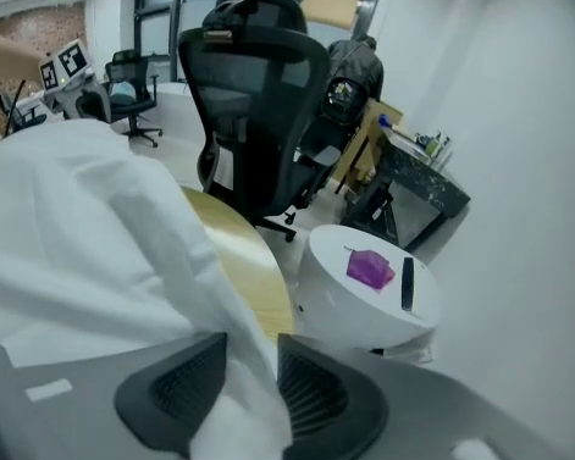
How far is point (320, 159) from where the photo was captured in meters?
0.77

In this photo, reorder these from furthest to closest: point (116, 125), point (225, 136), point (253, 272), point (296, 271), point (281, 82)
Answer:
point (116, 125) > point (296, 271) > point (225, 136) > point (281, 82) > point (253, 272)

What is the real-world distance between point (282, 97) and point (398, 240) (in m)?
1.08

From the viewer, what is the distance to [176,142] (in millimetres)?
1875

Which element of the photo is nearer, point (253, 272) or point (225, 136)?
point (253, 272)

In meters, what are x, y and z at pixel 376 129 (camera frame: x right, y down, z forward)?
(0.632, -0.691, 1.180)

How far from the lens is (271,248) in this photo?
123.3 cm

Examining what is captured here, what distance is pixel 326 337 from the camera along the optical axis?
0.91 meters

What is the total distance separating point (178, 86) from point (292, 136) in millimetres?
2713

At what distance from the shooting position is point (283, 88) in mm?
405

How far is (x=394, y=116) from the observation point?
1.58 meters

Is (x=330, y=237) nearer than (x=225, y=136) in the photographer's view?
No

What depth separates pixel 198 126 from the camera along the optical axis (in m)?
1.83

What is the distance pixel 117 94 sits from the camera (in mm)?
1187

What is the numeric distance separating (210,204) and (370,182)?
0.82m

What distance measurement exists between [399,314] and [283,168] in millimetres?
659

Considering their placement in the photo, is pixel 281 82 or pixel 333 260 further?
pixel 333 260

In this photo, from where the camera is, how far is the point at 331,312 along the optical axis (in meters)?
0.74

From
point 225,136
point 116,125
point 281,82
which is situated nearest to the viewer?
point 281,82

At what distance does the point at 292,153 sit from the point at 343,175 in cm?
160.4

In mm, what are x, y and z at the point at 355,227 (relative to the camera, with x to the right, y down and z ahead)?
(415, -18, 1112)

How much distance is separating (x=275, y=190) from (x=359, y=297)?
49.1cm

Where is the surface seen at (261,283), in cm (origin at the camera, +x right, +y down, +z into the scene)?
(-4.1, 8.9, 29.2)
